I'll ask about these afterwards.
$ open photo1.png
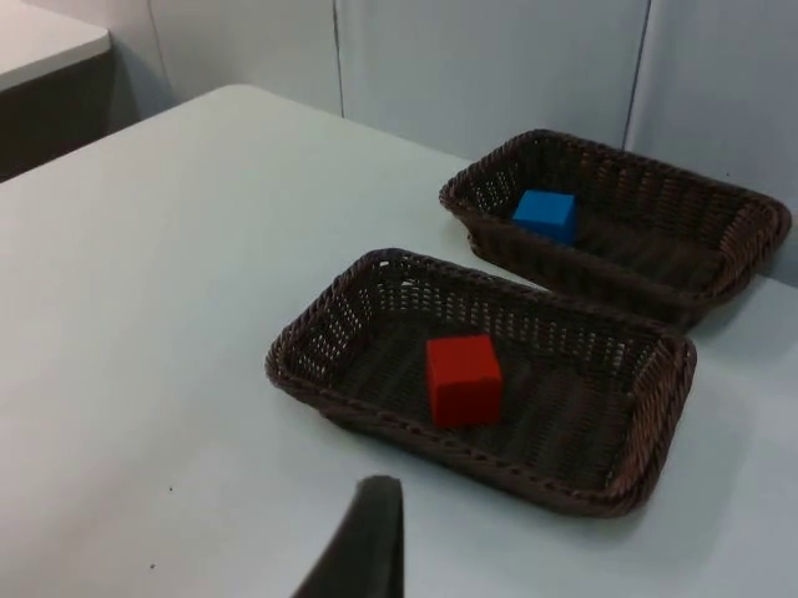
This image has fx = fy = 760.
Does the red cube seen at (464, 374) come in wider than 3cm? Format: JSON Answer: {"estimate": true}
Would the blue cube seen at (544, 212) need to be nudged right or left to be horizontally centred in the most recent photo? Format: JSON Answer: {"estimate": "left"}
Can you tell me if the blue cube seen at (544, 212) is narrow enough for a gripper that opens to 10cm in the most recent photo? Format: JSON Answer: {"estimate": true}
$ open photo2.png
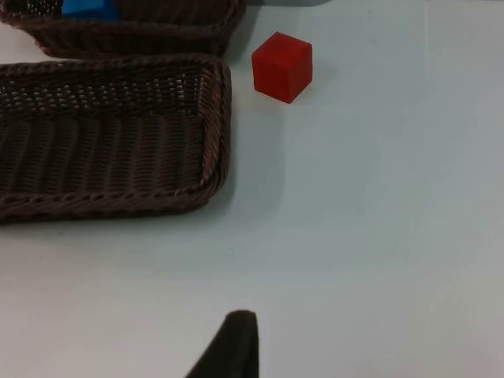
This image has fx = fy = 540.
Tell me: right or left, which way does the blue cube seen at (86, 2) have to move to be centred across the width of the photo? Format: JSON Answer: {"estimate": "right"}
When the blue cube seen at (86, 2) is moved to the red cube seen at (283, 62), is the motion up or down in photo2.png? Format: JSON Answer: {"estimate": "down"}
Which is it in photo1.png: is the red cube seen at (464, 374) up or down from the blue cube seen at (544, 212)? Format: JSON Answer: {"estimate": "down"}
